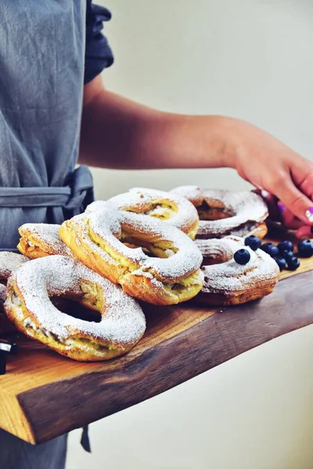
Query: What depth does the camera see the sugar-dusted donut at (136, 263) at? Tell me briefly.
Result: Roughly 586 mm from the viewpoint.
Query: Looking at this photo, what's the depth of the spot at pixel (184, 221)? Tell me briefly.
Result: 687 mm or so.
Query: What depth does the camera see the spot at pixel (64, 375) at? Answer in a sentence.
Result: The depth is 533 mm.
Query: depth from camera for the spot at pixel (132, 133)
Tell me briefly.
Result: Looks like 877 mm.
